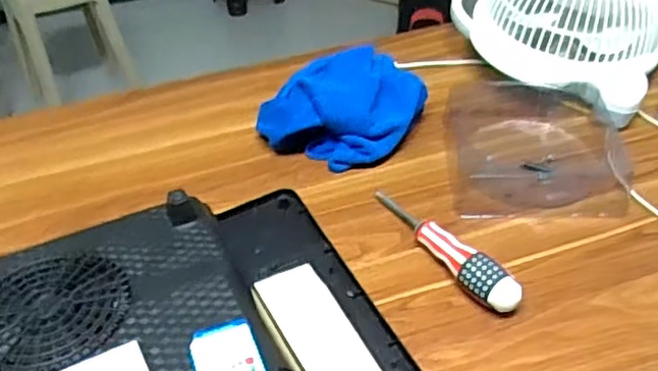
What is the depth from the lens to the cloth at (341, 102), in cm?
72.5
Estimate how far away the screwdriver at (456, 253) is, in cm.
60.0
